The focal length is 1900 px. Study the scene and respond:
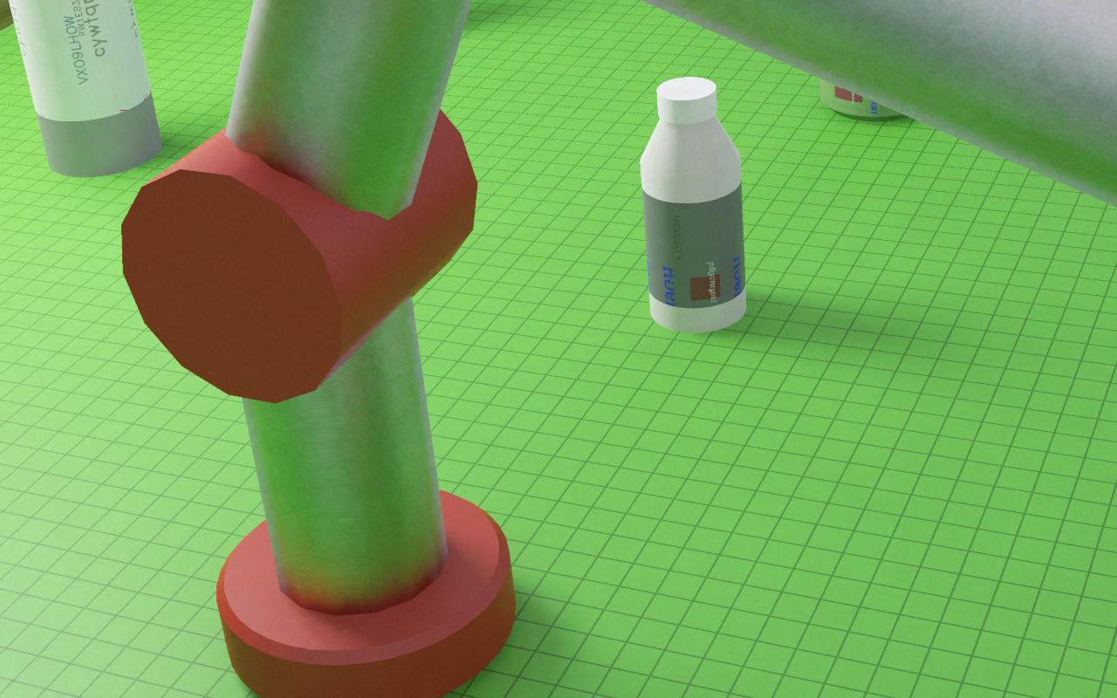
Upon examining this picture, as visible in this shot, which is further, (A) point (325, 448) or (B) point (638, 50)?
(B) point (638, 50)

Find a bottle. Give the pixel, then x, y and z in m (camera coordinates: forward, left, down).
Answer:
(693, 212), at (0.966, -0.069, -0.070)

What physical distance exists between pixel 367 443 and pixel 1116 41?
344 mm

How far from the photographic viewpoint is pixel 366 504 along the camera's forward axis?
2.418 ft

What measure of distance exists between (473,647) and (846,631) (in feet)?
0.506

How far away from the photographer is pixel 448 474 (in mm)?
906

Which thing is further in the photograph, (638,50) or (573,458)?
(638,50)

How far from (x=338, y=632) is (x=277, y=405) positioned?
10.0 cm

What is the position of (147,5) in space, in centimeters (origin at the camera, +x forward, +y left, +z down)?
(152.6, 33.1, -27.6)

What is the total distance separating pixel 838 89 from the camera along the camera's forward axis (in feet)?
3.969

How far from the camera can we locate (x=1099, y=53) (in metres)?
0.483

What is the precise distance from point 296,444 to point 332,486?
2.3 centimetres

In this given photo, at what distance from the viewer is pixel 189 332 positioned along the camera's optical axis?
69.5 cm

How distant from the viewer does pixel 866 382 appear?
3.102 feet

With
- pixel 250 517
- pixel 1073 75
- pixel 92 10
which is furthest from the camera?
pixel 92 10

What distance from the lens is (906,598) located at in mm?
796

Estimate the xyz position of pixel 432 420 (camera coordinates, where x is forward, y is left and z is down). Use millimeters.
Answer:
(949, 63, 36)

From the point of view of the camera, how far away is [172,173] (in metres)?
0.659
